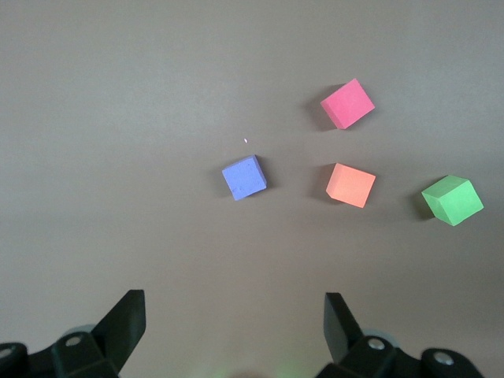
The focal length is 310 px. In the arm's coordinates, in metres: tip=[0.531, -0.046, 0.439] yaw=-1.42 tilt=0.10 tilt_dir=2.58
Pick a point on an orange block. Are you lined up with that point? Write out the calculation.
Orange block: pixel (350, 184)
Going straight down, the gripper lands at: (263, 187)
Error right in the picture ~ 0.154 m
Error up in the picture ~ 0.012 m
Picture right, in the arm's axes = (cos(yaw), sin(yaw)) = (cos(-1.42), sin(-1.42)) = (0.150, -0.989)
Picture up, in the arm's axes = (-sin(yaw), cos(yaw)) = (0.989, 0.150)
Move = error right * picture right + error up * picture up = 0.154 * (0.150, -0.989) + 0.012 * (0.989, 0.150) = (0.035, -0.151) m
Target = tip + move = (0.531, -0.046) + (0.035, -0.151) = (0.566, -0.197) m
Length of the move = sqrt(0.035**2 + (-0.151)**2) = 0.155 m
Lined up (within 0.02 m)? 0.155 >= 0.02, so no
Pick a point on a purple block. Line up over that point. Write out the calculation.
Purple block: pixel (244, 176)
Going straight down, the gripper lands at: (263, 187)
Error right in the picture ~ -0.031 m
Error up in the picture ~ 0.029 m
Picture right, in the arm's axes = (cos(yaw), sin(yaw)) = (cos(-1.42), sin(-1.42)) = (0.150, -0.989)
Picture up, in the arm's axes = (-sin(yaw), cos(yaw)) = (0.989, 0.150)
Move = error right * picture right + error up * picture up = -0.031 * (0.150, -0.989) + 0.029 * (0.989, 0.150) = (0.024, 0.035) m
Target = tip + move = (0.531, -0.046) + (0.024, 0.035) = (0.555, -0.011) m
Length of the move = sqrt(0.024**2 + 0.035**2) = 0.042 m
Lined up before moving (within 0.02 m)? 0.042 >= 0.02, so no
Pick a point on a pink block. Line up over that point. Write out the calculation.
Pink block: pixel (349, 104)
Going straight down, the gripper lands at: (263, 187)
Error right in the picture ~ 0.147 m
Error up in the picture ~ 0.147 m
Picture right, in the arm's axes = (cos(yaw), sin(yaw)) = (cos(-1.42), sin(-1.42)) = (0.150, -0.989)
Picture up, in the arm's axes = (-sin(yaw), cos(yaw)) = (0.989, 0.150)
Move = error right * picture right + error up * picture up = 0.147 * (0.150, -0.989) + 0.147 * (0.989, 0.150) = (0.167, -0.123) m
Target = tip + move = (0.531, -0.046) + (0.167, -0.123) = (0.698, -0.169) m
Length of the move = sqrt(0.167**2 + (-0.123)**2) = 0.207 m
Lined up before moving (within 0.02 m)? 0.207 >= 0.02, so no
